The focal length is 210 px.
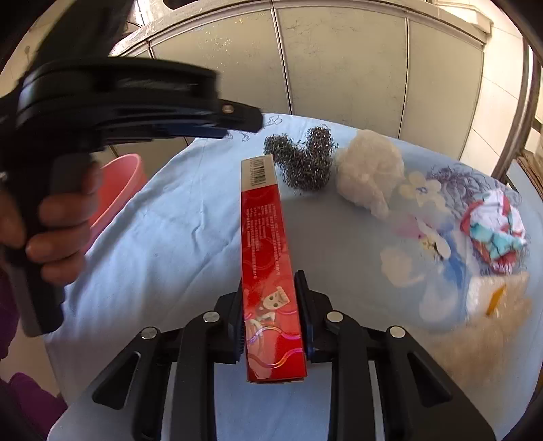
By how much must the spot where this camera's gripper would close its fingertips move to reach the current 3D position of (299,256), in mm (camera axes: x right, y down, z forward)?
(18, -13, 21)

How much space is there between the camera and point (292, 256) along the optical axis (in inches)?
5.92

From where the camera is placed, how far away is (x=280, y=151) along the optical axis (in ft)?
0.573

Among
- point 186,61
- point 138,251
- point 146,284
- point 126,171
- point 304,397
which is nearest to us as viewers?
point 304,397

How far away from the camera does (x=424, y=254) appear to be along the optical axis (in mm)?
130

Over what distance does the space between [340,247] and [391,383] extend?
4.30 inches

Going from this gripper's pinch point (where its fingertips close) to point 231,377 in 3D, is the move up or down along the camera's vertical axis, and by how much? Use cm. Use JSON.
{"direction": "down", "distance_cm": 5.9}

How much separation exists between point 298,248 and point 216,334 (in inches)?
3.74

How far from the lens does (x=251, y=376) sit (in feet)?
0.214

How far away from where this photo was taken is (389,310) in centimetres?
11.3

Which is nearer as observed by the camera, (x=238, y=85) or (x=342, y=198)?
(x=342, y=198)

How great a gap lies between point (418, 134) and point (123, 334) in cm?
93.7

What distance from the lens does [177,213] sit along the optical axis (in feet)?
0.647

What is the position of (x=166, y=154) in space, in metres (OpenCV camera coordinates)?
(-0.436, -0.285, 0.747)

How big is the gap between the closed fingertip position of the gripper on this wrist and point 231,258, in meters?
0.044

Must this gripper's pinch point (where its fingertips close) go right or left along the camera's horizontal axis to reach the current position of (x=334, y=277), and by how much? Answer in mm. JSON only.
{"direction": "right", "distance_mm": 41}

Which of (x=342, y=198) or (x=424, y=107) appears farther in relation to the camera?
(x=424, y=107)

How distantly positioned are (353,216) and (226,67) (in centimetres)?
60.0

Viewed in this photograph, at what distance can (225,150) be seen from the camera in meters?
0.251

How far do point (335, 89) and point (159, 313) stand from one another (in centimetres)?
68.6

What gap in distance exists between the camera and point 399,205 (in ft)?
0.528

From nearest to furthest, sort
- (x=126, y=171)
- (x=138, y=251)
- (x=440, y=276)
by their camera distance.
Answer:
(x=440, y=276)
(x=138, y=251)
(x=126, y=171)

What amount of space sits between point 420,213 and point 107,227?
32.9cm

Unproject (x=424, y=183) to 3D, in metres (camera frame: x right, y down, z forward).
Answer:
(0.155, -0.041, 0.169)

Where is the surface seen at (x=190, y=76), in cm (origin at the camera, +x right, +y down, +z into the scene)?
(-3.3, -5.9, 6.4)

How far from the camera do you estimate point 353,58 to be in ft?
1.424

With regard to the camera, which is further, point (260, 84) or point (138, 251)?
point (260, 84)
